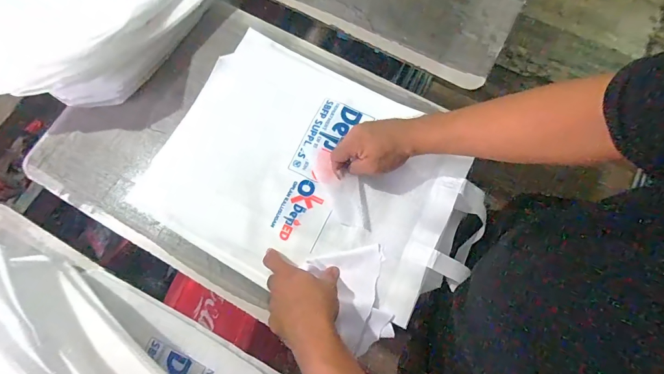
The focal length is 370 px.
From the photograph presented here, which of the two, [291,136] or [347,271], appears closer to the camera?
[347,271]

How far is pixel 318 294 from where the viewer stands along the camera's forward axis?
41.7 cm

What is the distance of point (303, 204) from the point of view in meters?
0.531

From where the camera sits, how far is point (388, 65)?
610 mm

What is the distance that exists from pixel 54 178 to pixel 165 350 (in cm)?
31.2

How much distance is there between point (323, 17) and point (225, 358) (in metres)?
0.544

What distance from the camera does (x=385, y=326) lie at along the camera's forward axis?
1.515 ft

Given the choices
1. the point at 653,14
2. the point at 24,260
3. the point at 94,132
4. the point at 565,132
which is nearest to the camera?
the point at 565,132

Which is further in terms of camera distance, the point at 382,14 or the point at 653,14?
the point at 653,14

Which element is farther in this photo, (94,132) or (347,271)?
(94,132)

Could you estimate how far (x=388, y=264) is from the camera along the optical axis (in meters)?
0.492

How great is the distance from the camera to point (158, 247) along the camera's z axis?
0.524 m

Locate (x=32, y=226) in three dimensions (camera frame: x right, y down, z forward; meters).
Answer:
(-0.437, 0.057, 0.535)

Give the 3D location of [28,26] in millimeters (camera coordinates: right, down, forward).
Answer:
(-451, -238, 545)

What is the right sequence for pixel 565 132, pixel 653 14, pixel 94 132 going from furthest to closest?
pixel 653 14 → pixel 94 132 → pixel 565 132

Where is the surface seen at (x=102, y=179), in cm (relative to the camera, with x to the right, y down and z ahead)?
(-34.8, -1.1, 55.7)

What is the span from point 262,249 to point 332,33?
14.74 inches

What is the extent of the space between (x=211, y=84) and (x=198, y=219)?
21.4cm

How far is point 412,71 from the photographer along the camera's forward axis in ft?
1.969

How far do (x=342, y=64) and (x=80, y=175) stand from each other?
1.447 feet

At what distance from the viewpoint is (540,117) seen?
364 millimetres

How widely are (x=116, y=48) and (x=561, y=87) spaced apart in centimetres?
57.0

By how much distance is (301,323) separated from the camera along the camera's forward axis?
1.263ft
